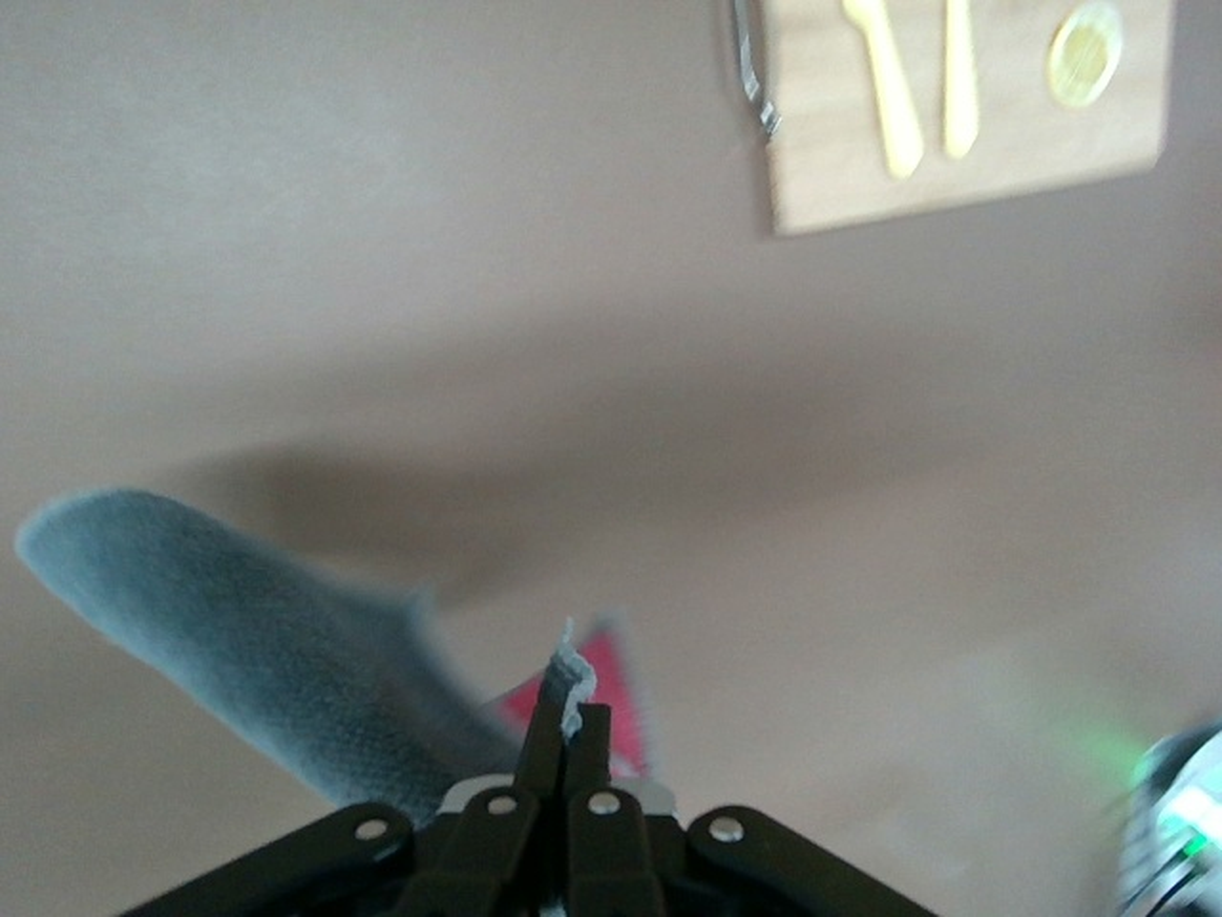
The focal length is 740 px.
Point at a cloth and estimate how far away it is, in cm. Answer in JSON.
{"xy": [249, 640], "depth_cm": 20.4}
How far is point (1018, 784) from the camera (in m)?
0.737
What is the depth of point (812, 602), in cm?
58.8
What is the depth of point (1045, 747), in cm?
73.5
